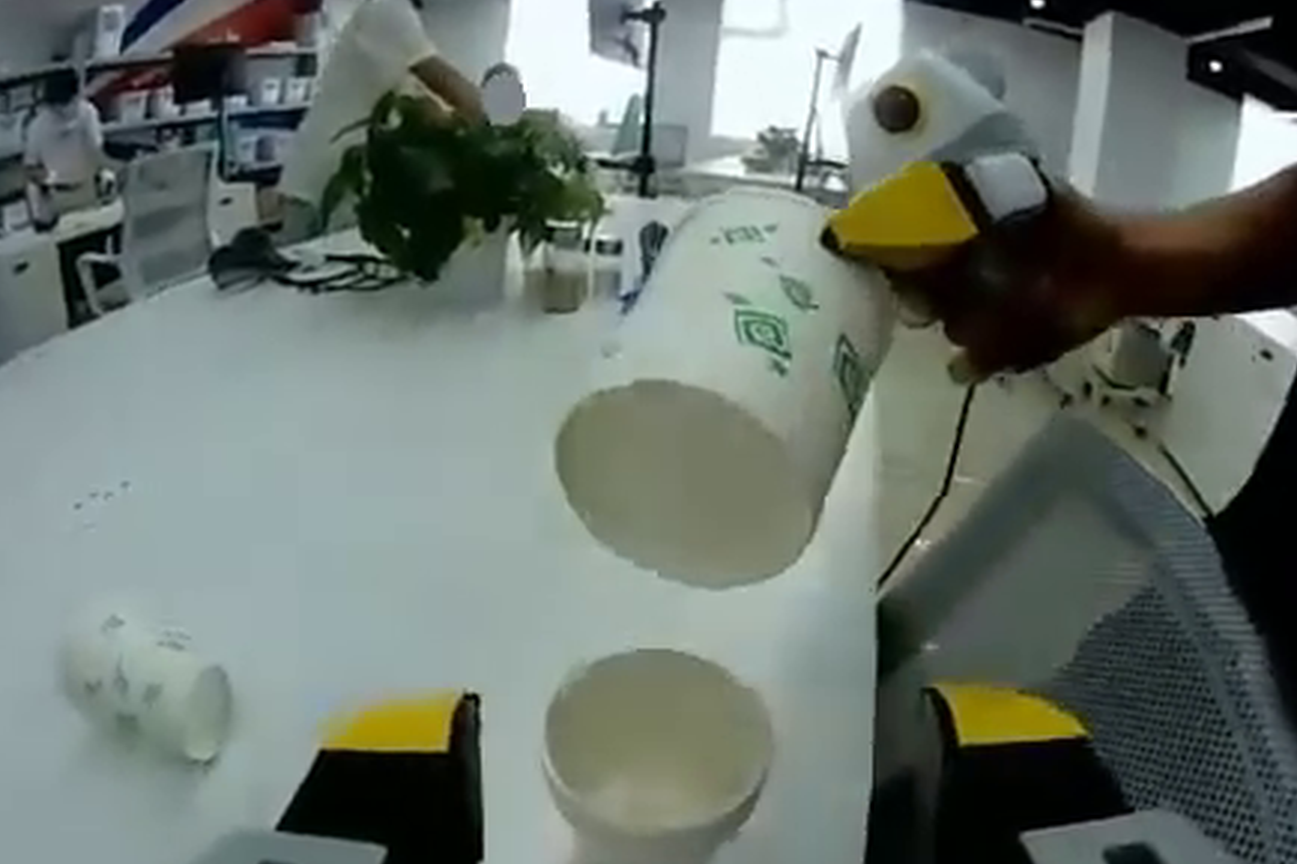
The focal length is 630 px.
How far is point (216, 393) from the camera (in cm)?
55.3
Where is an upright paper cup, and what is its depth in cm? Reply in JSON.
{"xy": [658, 754], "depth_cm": 18.4}
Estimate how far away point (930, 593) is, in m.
0.37
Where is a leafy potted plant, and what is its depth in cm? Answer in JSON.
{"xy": [443, 177], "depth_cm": 71.1}
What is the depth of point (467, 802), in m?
0.08
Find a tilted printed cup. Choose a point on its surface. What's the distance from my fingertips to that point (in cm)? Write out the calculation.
Where the fingertips would meet: at (681, 643), depth: about 12.4 cm
Tilted printed cup: at (727, 432), depth: about 11.4 cm
Ahead = object depth - fingertip depth = 11.4 - 12.4 = -1.0 cm
Right of the fingertips: about 0.9 cm
Down from the fingertips: about -4.5 cm
Distance = sqrt(ahead^2 + right^2 + down^2) = sqrt((-1.0)^2 + 0.9^2 + (-4.5)^2) = 4.7 cm
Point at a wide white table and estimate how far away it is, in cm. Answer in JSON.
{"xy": [174, 491], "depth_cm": 39.4}
